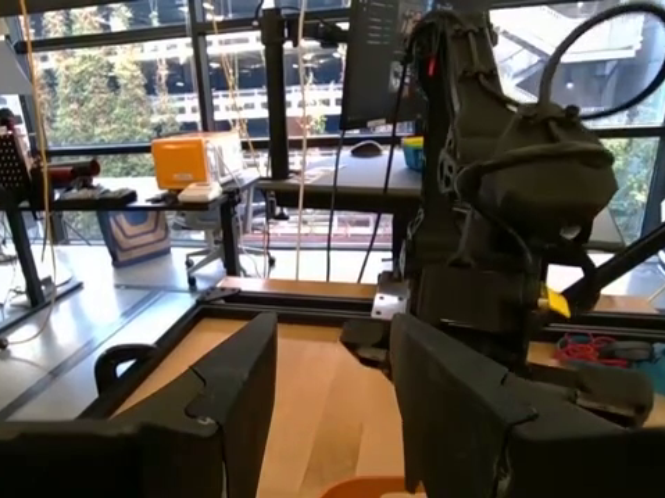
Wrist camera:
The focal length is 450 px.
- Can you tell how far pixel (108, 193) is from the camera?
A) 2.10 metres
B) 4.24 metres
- A
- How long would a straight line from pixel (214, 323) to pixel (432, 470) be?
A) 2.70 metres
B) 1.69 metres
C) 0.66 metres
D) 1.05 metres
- C
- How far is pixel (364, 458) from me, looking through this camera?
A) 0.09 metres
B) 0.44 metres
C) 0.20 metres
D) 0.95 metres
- B
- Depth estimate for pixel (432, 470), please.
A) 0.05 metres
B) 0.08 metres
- B
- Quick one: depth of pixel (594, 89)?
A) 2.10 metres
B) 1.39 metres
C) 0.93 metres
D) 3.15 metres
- D
